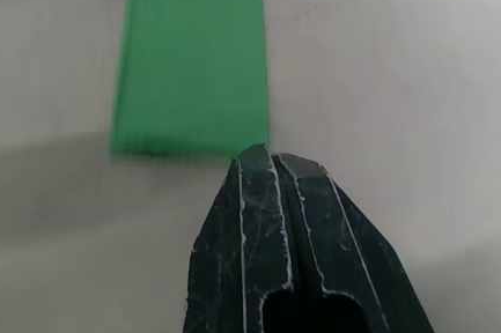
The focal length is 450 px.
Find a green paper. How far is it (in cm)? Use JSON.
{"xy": [192, 93], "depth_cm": 11.0}
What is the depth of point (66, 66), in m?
0.109
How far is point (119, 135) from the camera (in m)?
0.103
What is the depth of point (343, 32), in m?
0.128
